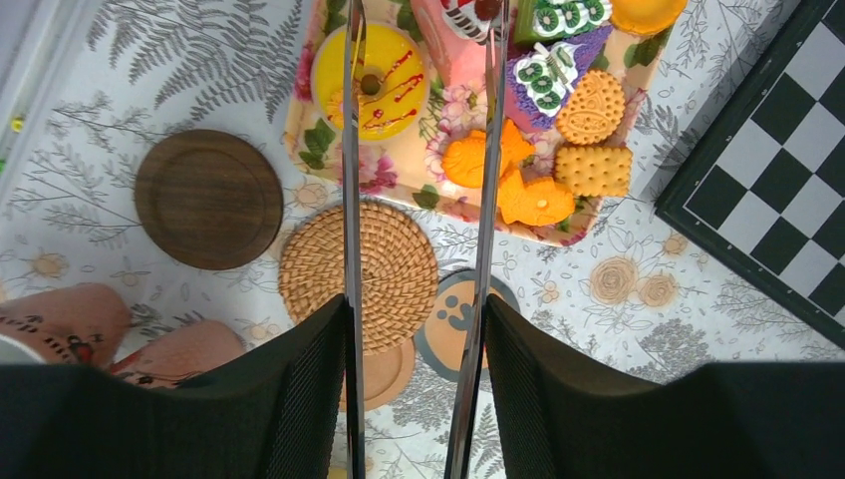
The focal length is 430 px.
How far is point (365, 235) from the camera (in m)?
0.286
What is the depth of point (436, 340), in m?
0.322
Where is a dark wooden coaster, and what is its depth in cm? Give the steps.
Location: (209, 202)
Edges: (141, 165), (275, 233)
Apparent size = sqrt((275 - 141)**2 + (233 - 165)**2) = 150 px
Actual size ~ 8.8 cm
Distance = focal length * actual size / apparent size = 430 * 8.8 / 150 = 25.2 cm
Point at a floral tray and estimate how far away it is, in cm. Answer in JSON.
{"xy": [403, 177], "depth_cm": 28.4}
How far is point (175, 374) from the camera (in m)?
0.213
